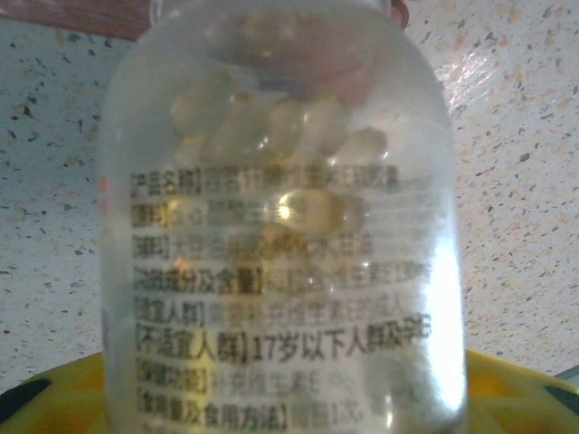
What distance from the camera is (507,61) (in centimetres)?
10.7

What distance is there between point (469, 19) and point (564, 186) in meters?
0.084

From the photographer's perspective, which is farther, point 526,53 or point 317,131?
point 526,53

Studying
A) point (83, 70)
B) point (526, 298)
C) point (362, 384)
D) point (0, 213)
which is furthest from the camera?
point (526, 298)

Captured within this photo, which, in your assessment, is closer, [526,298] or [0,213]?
[0,213]

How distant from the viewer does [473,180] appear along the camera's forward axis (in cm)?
13.2

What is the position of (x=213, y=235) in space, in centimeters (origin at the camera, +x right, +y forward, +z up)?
(-1.1, 5.0, -0.3)

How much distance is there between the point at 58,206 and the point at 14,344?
81mm

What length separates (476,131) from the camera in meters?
0.119

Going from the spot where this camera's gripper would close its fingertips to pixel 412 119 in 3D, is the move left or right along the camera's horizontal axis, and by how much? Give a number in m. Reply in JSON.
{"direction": "right", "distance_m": 0.019}

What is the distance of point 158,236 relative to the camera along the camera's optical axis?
2.04 inches

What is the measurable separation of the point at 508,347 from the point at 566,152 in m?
0.130

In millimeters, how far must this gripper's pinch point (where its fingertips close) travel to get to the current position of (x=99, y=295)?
91

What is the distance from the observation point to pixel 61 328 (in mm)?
150

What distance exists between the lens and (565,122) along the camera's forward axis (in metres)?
0.122

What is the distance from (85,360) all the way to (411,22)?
0.377 feet

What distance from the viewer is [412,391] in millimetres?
51

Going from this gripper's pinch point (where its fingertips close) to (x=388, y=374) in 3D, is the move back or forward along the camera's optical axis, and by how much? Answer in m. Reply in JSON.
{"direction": "back", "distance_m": 0.043}

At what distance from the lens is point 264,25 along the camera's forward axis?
0.058 m

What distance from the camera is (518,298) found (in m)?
0.179

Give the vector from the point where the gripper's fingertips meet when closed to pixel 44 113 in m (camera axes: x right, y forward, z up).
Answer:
(-0.070, 0.005, 0.063)

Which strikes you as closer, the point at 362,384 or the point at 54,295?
the point at 362,384

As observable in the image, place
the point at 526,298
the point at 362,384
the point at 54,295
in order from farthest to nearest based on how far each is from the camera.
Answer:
the point at 526,298
the point at 54,295
the point at 362,384

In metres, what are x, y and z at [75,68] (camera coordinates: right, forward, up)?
(-0.057, 0.093, 0.039)

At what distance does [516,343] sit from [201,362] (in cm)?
21.9

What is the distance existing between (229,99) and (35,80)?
0.236 ft

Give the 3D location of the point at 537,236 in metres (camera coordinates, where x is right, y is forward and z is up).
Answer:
(0.110, 0.154, -0.009)
